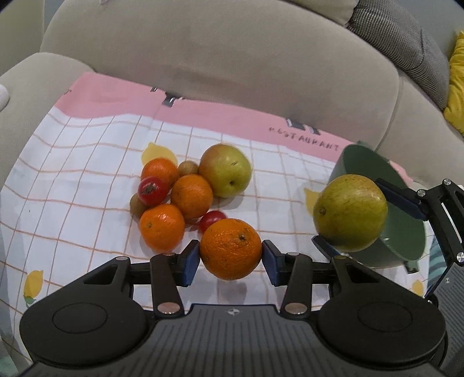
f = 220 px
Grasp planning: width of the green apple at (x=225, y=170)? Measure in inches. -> approximately 2.0 in
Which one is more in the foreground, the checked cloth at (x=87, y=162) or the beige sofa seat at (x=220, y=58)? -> the checked cloth
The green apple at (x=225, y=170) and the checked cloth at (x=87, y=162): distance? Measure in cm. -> approximately 18.7 cm
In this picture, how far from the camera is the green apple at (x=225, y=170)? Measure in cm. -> approximately 22.8 cm
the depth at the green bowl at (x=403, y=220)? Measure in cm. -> approximately 26.1 cm
